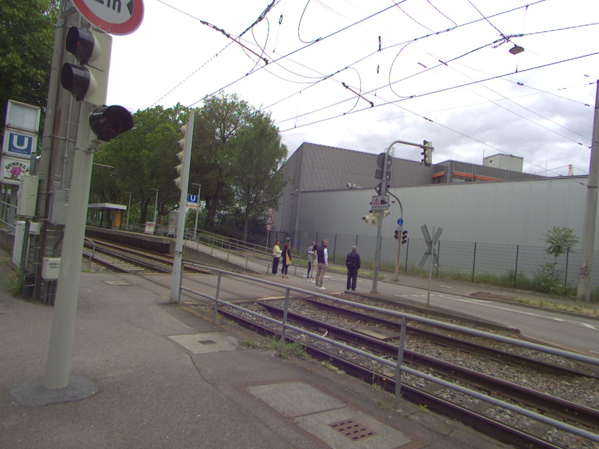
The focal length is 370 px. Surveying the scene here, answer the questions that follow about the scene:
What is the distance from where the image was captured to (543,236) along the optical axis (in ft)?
75.0

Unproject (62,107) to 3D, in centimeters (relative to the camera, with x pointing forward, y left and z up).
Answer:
(600, 368, 176)

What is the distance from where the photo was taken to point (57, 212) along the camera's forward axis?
5664 mm

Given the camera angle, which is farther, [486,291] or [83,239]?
[486,291]

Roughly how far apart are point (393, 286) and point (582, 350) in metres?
12.3

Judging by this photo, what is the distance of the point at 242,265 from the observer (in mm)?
19032

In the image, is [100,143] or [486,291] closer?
[100,143]

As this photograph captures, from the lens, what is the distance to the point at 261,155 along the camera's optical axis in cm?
3533

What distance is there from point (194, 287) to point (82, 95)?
28.8 feet

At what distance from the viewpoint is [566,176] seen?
874 inches

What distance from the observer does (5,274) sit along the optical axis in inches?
260

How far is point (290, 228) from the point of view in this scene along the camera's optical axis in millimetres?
45173

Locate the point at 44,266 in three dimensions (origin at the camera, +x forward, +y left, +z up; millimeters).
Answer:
(5779, 3856, -611)

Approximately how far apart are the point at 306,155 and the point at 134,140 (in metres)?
23.3

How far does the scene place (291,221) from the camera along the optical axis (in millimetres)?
45254

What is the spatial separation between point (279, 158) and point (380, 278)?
17.3 metres

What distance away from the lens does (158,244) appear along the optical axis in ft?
87.8

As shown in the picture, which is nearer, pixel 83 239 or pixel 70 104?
pixel 83 239

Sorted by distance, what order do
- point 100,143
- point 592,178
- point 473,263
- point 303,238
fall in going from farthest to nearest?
point 303,238 → point 473,263 → point 592,178 → point 100,143

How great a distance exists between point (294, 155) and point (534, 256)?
30950 mm

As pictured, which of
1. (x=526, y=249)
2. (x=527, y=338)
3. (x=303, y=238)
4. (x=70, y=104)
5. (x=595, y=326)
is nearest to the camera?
(x=70, y=104)

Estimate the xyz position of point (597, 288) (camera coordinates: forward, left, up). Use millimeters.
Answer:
(18060, -15221, -3152)

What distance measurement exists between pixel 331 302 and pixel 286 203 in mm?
39270
